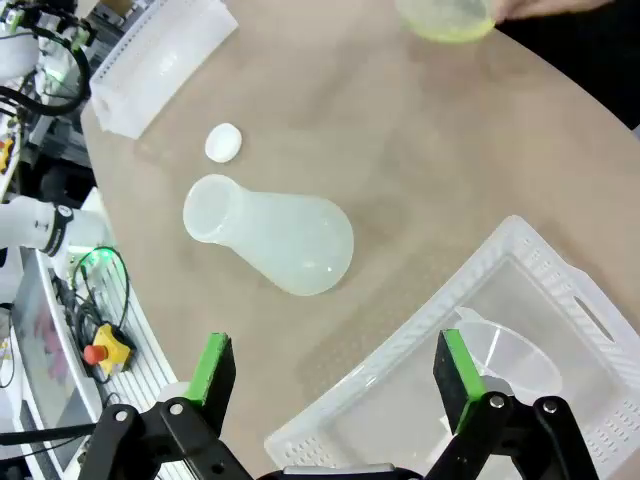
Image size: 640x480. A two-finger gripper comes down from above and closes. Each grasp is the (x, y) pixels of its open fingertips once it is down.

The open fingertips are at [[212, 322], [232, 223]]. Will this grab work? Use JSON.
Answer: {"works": false, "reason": "finger_hits_object"}

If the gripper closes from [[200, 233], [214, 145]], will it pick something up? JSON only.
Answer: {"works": false, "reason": "slips"}

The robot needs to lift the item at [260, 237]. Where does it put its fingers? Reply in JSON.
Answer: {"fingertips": [[232, 267], [268, 180]]}

